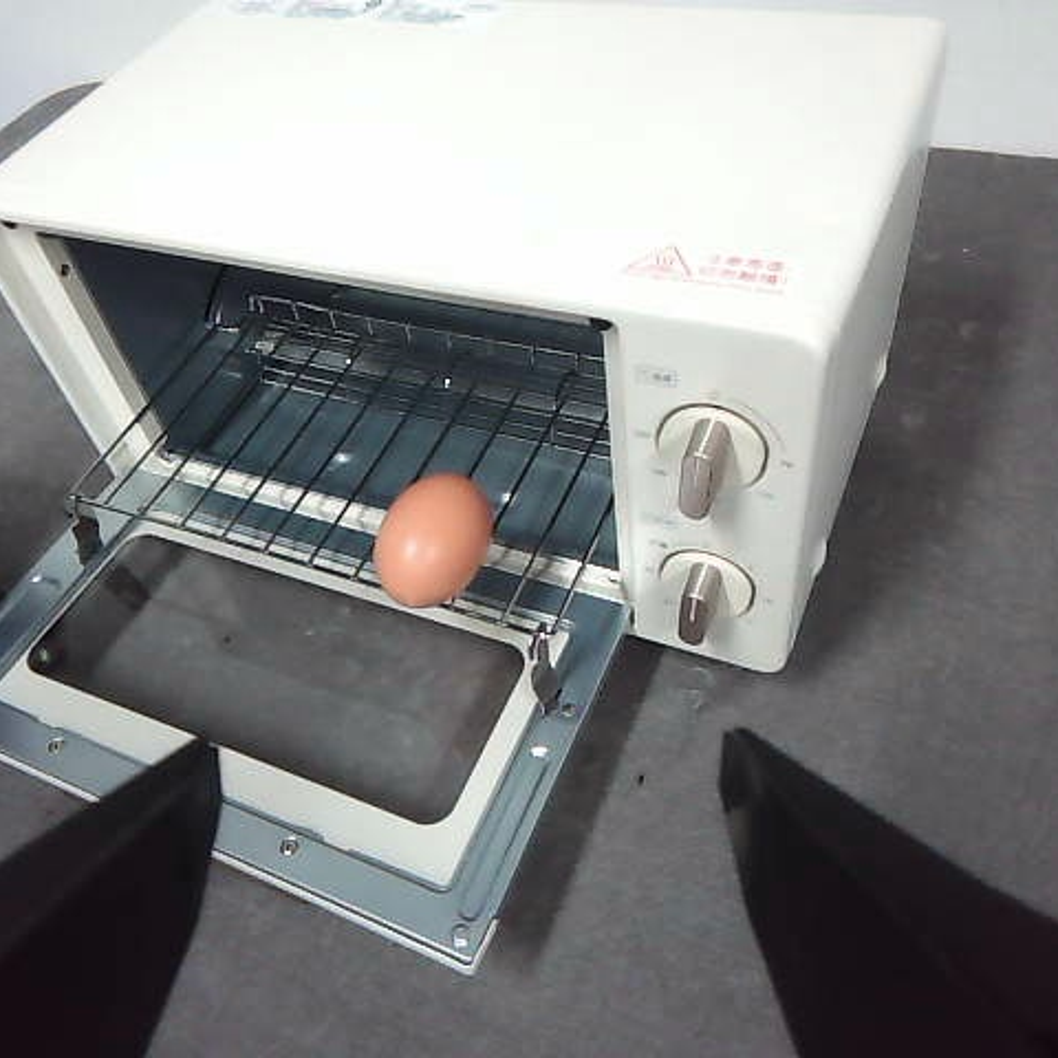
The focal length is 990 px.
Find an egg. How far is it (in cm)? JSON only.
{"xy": [435, 534], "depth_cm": 40.3}
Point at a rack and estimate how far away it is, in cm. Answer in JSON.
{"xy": [298, 413], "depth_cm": 58.3}
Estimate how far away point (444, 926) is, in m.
0.362
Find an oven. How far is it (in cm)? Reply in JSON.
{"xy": [347, 252], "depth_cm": 34.7}
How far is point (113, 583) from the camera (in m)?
0.543
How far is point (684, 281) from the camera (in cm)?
30.8
